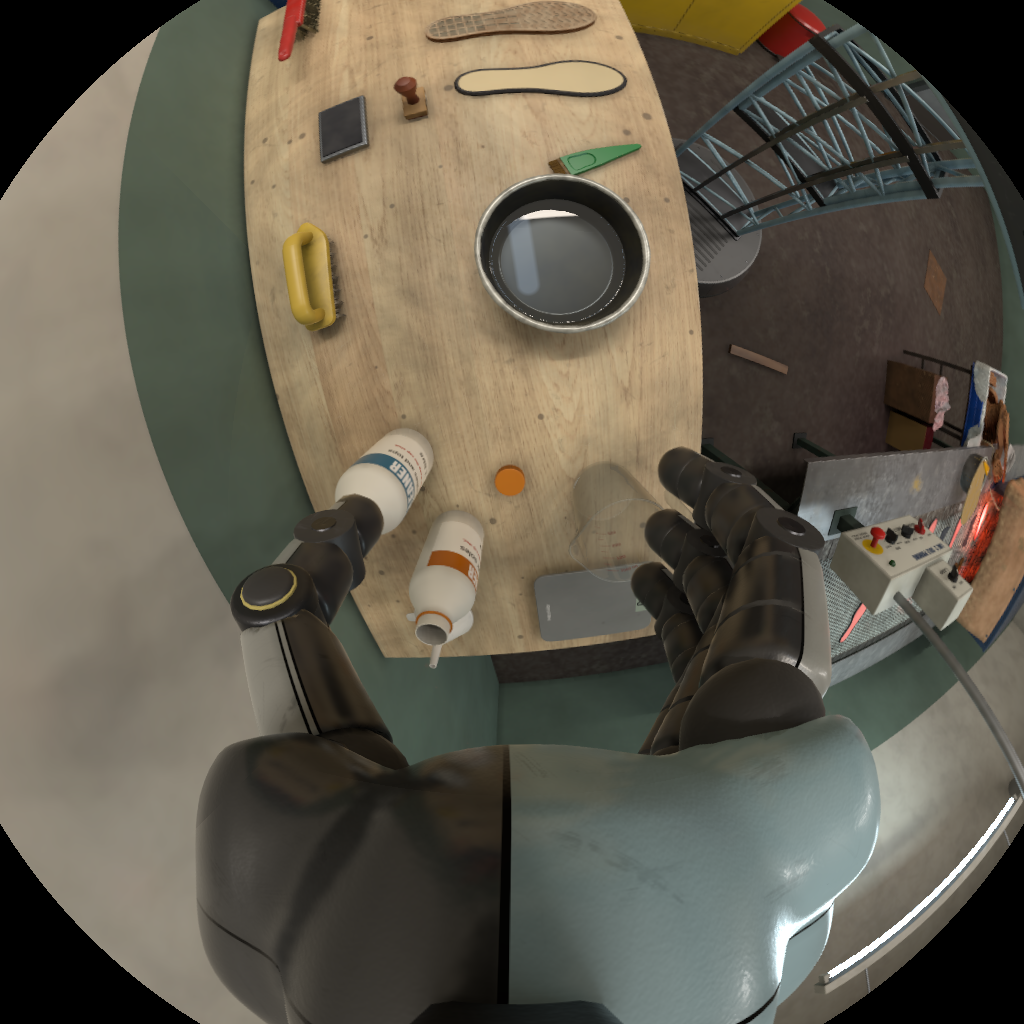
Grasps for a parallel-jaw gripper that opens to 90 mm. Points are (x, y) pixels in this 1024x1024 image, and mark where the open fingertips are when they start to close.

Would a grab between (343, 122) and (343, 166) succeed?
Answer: No

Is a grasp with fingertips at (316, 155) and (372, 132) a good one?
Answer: Yes

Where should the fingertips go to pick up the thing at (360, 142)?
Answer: [[317, 130], [371, 114]]

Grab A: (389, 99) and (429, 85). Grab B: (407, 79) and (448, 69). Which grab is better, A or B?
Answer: A

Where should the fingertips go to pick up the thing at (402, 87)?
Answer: [[391, 97], [428, 88]]

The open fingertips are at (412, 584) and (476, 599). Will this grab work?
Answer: No

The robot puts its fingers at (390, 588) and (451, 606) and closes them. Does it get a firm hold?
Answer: No

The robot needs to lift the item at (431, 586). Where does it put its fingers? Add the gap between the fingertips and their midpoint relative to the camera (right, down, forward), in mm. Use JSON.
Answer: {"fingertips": [[408, 603], [466, 618]], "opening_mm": 70, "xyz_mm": [-87, 116, 405]}

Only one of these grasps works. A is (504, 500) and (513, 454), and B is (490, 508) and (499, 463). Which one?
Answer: A

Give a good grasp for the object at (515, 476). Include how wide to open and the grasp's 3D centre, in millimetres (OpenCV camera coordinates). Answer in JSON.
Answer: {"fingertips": [[488, 477], [532, 478]], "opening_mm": 65, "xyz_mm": [-2, -50, 529]}

